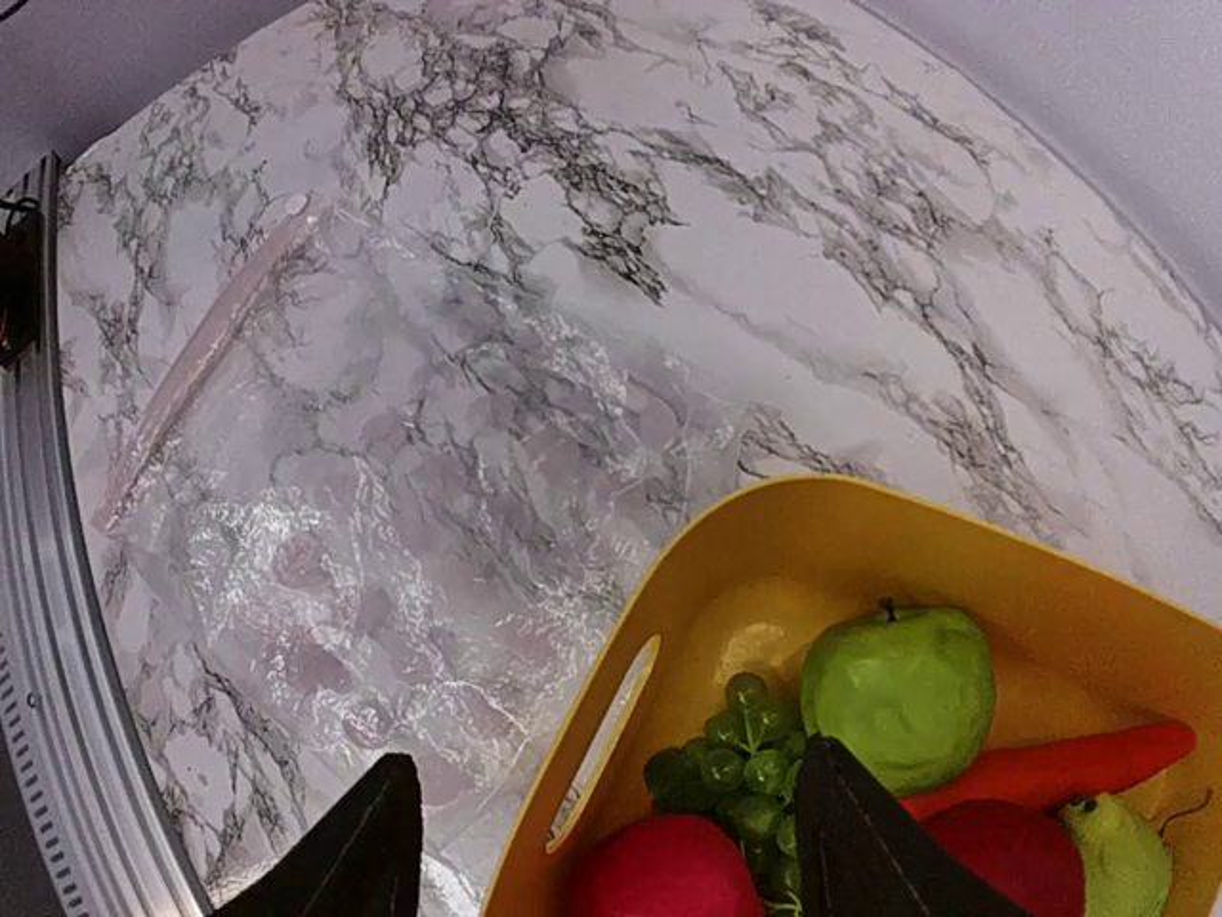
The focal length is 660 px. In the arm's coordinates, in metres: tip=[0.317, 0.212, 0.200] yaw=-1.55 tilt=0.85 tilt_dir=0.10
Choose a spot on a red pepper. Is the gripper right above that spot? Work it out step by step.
Red pepper: pixel (1051, 774)
Going straight down, the gripper lands at: (635, 740)
Error right in the picture ~ 0.171 m
Error up in the picture ~ -0.033 m
Picture right, in the arm's axes = (cos(yaw), sin(yaw)) = (cos(-1.55), sin(-1.55)) = (0.021, -1.000)
Picture up, in the arm's axes = (-sin(yaw), cos(yaw)) = (1.000, 0.021)
Move = error right * picture right + error up * picture up = 0.171 * (0.021, -1.000) + (-0.033) * (1.000, 0.021) = (-0.029, -0.172) m
Goal = tip + move = (0.317, 0.212) + (-0.029, -0.172) = (0.288, 0.040) m
Length of the move = sqrt((-0.029)**2 + (-0.172)**2) = 0.174 m
Lined up (within 0.02 m)? 0.174 >= 0.02, so no
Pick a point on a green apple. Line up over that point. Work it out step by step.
Green apple: pixel (898, 679)
Going straight down, the gripper lands at: (635, 740)
Error right in the picture ~ 0.091 m
Error up in the picture ~ 0.016 m
Picture right, in the arm's axes = (cos(yaw), sin(yaw)) = (cos(-1.55), sin(-1.55)) = (0.021, -1.000)
Picture up, in the arm's axes = (-sin(yaw), cos(yaw)) = (1.000, 0.021)
Move = error right * picture right + error up * picture up = 0.091 * (0.021, -1.000) + 0.016 * (1.000, 0.021) = (0.018, -0.091) m
Goal = tip + move = (0.317, 0.212) + (0.018, -0.091) = (0.335, 0.121) m
Length of the move = sqrt(0.018**2 + (-0.091)**2) = 0.093 m
Lined up before moving (within 0.02 m)? 0.093 >= 0.02, so no
